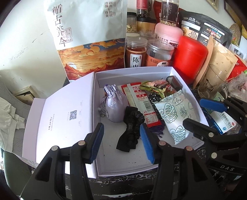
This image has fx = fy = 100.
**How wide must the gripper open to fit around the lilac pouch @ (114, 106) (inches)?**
about 1.8 in

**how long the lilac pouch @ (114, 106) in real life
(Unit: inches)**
about 3.0 in

